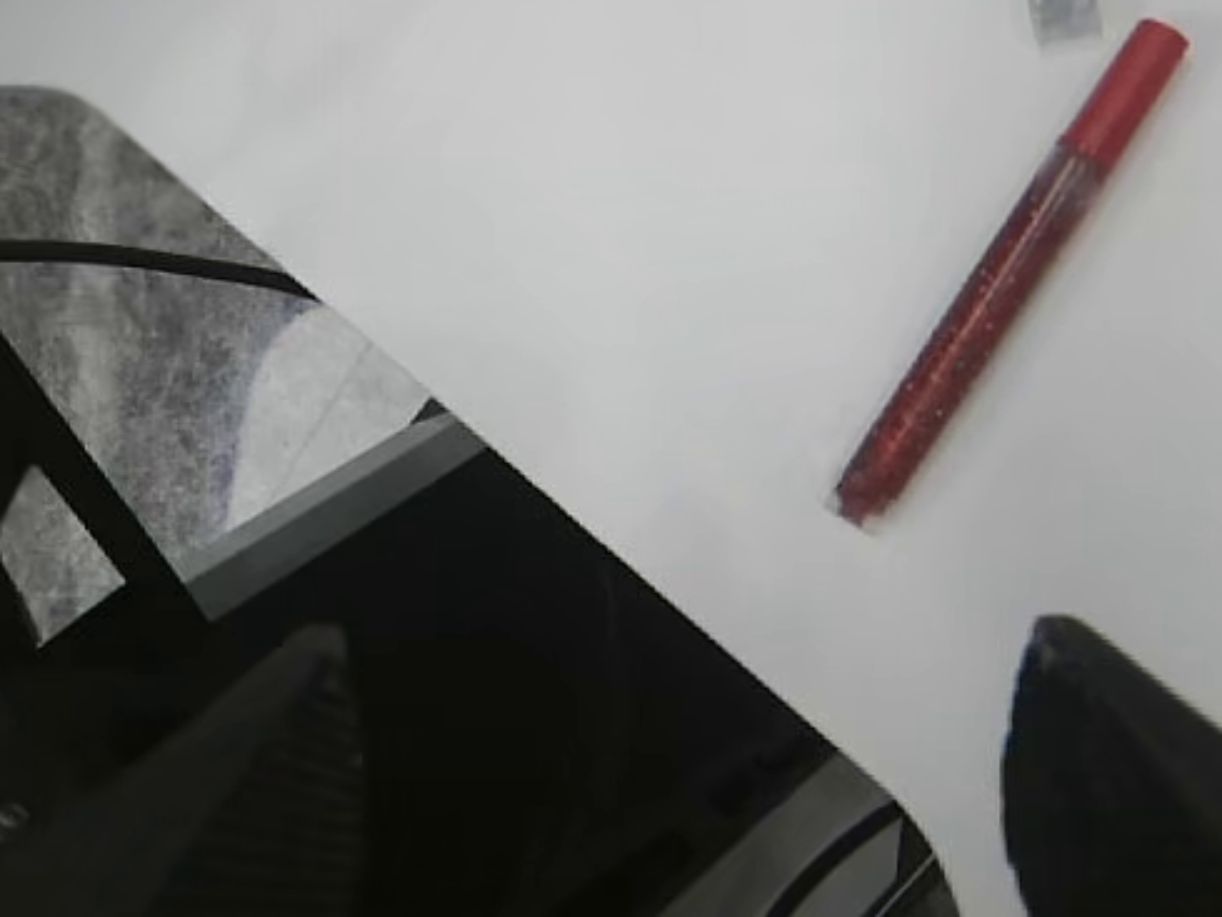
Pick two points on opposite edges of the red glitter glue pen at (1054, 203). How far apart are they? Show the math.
True size ≈ 13.0 cm
Endpoints: (847, 519), (1169, 28)
Apparent size = √((1169 − 847)² + (519 − 28)²) = 587 px
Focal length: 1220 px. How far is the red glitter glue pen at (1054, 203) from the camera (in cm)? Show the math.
Distance = focal length × true size ÷ apparent size = 1220 × 13.0 ÷ 587 = 27.0 cm
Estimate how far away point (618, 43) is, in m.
0.323
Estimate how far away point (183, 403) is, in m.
1.249
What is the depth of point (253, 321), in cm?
121.9
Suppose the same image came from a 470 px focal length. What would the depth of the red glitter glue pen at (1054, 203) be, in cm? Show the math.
Distance = focal length × true size ÷ apparent size = 470 × 13.0 ÷ 587 = 10.4 cm
